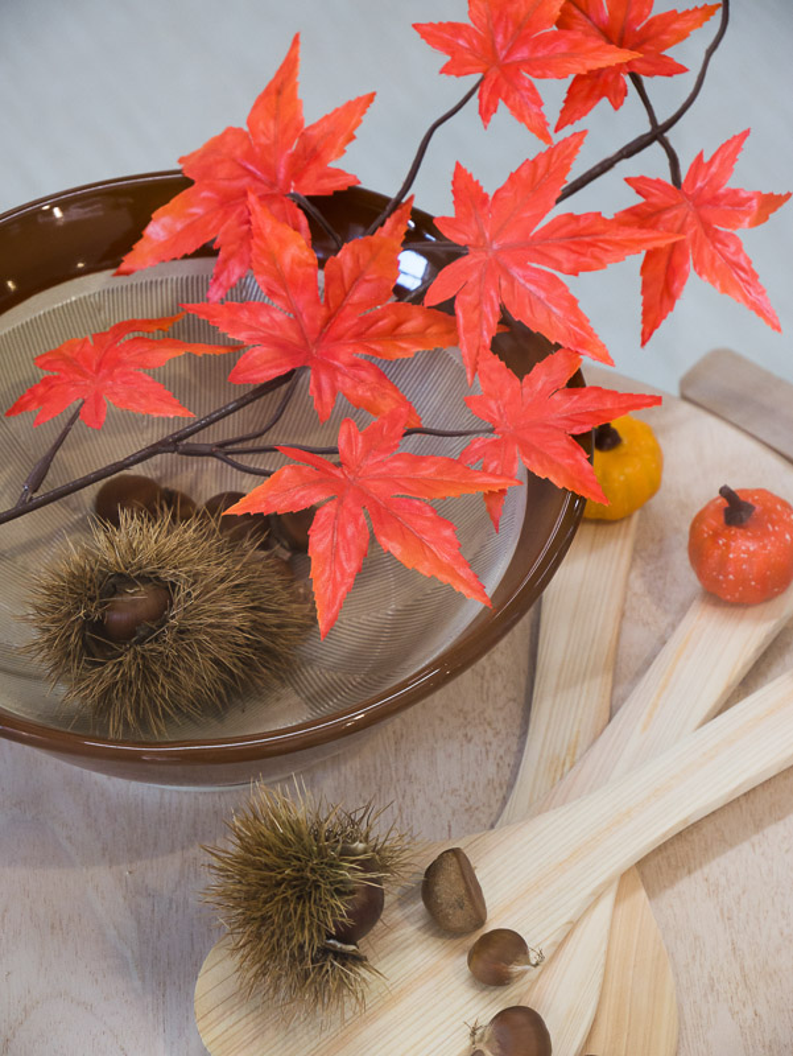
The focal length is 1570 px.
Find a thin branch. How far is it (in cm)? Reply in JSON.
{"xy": [323, 449], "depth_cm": 45.6}
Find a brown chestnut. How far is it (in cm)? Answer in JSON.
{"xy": [453, 892], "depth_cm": 49.0}
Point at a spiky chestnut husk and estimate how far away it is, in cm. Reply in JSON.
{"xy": [180, 646], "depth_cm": 49.1}
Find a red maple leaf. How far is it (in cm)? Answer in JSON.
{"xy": [381, 503], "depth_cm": 44.0}
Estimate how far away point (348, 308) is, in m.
0.465
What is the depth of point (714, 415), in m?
0.625
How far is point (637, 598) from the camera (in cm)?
58.7
